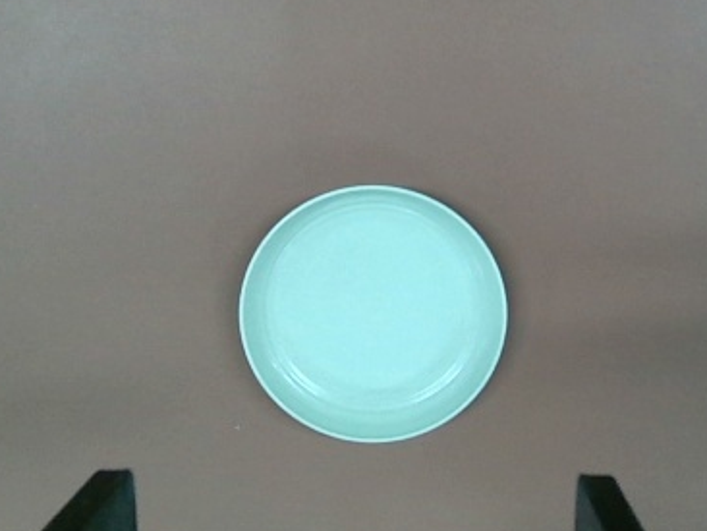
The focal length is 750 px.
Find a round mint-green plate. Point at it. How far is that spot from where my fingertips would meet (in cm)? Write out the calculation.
Where the fingertips would meet: at (363, 491), depth ≈ 16.4 cm
Round mint-green plate: at (371, 294), depth ≈ 57.3 cm
Ahead = object depth − fingertip depth = 57.3 − 16.4 = 40.9 cm
Right of the fingertips ≈ -2.0 cm
Down from the fingertips ≈ -0.2 cm
Total distance = √(ahead² + right² + down²) = √(40.9² + (-2.0)² + (-0.2)²) = 40.9 cm
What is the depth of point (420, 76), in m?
0.550
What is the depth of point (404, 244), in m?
0.565
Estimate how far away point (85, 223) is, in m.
0.567
